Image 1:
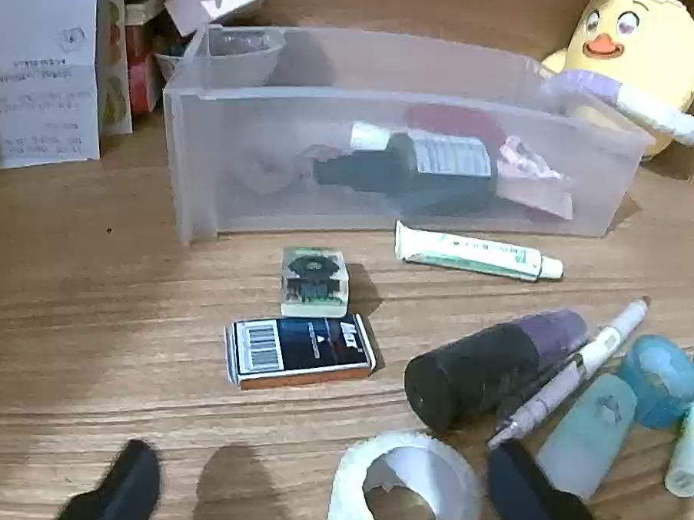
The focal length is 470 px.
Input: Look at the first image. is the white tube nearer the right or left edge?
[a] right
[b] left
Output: [a] right
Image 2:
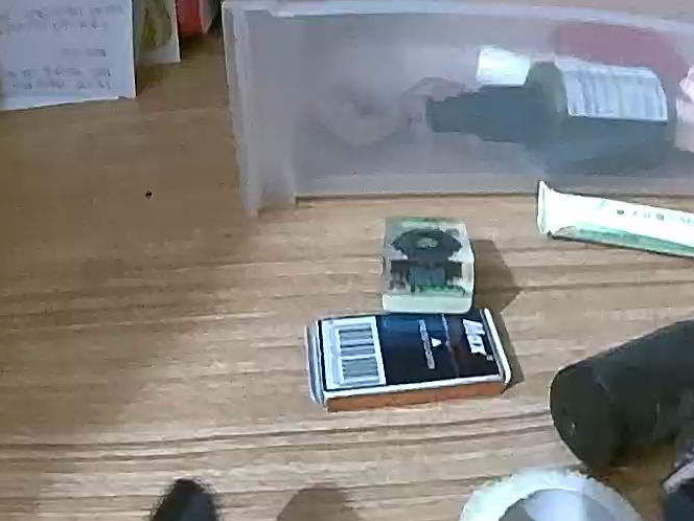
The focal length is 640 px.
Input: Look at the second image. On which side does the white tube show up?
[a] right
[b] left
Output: [a] right
